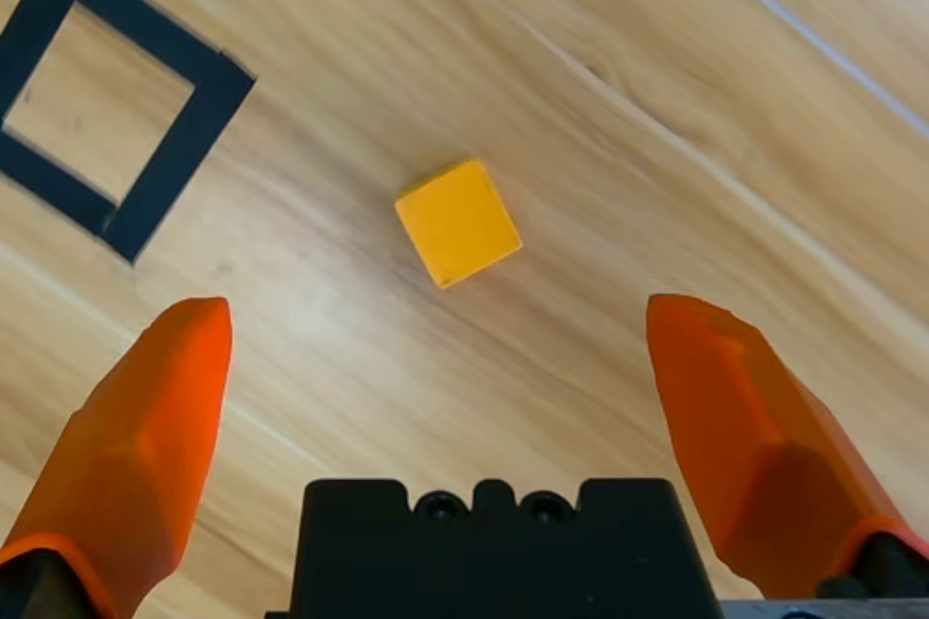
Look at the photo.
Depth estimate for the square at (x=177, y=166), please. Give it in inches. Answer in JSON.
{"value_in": 13}
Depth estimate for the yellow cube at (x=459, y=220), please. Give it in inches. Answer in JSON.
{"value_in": 11}
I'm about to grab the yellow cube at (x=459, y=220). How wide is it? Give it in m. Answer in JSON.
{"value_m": 0.04}
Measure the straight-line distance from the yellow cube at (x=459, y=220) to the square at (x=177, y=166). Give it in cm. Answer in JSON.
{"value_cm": 13}
